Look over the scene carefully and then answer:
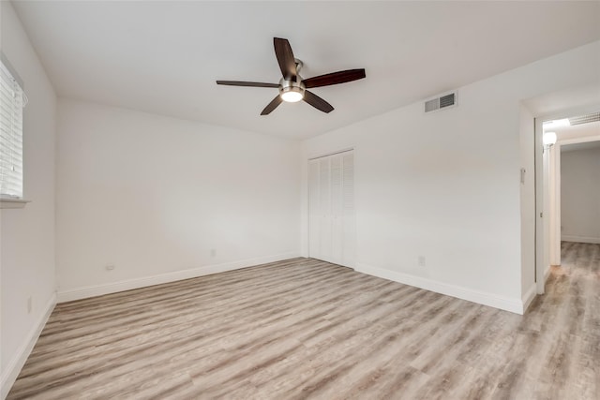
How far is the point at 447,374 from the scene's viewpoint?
1752mm

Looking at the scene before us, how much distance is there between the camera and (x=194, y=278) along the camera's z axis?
13.1 feet

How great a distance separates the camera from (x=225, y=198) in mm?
4461

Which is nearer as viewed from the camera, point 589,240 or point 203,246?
point 203,246

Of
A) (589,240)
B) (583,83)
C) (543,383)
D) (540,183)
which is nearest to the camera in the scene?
(543,383)

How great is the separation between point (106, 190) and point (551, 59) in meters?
5.34

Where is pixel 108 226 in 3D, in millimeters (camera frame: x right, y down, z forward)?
(-2633, 361, 3422)

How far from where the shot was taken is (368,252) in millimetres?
4121

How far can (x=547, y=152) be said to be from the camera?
4.24m

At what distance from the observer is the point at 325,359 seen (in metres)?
1.92

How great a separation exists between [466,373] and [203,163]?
4.17 m

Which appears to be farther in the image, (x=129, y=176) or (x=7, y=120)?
(x=129, y=176)

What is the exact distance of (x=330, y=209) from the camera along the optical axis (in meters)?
4.95

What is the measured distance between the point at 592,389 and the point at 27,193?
4413 mm

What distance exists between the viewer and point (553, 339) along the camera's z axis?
2154 mm

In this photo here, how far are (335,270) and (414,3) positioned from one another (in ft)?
12.2

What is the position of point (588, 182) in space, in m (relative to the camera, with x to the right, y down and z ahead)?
(7.54, -0.47, 6.51)

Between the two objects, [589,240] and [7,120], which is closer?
[7,120]

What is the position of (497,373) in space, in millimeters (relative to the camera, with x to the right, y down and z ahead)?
(1394, 1225, 1760)

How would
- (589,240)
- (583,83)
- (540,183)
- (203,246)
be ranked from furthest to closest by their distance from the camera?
(589,240), (203,246), (540,183), (583,83)

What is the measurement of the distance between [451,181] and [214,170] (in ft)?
11.9

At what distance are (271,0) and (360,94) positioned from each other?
1749mm

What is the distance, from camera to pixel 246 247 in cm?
468
